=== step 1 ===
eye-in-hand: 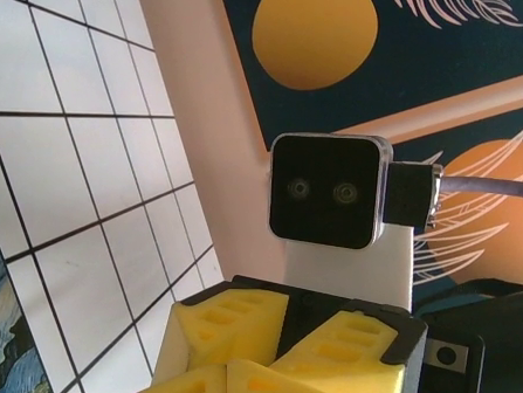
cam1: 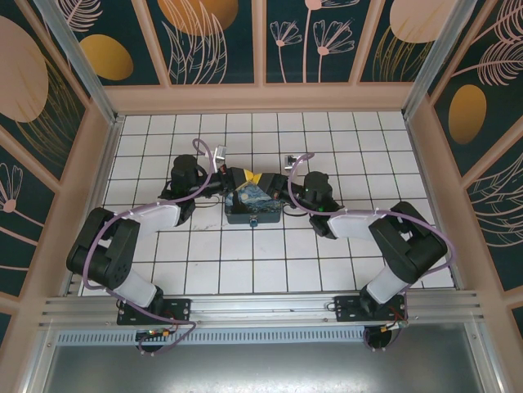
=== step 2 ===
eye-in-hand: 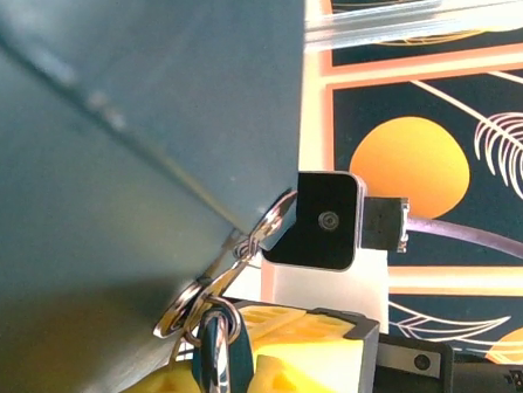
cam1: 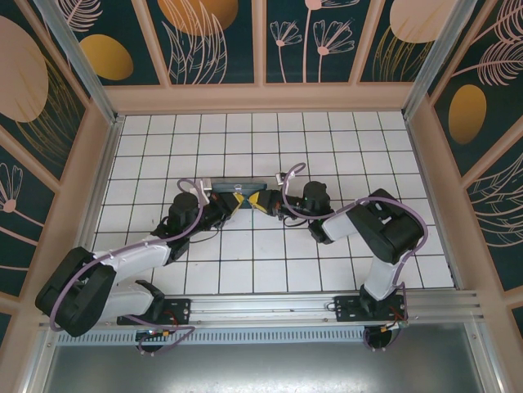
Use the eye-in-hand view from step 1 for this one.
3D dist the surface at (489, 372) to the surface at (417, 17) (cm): 57.9
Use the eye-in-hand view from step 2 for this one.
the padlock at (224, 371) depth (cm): 7.8
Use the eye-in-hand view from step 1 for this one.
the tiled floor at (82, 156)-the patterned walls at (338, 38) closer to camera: tiled floor
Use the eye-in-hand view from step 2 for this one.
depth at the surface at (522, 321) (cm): 68.1
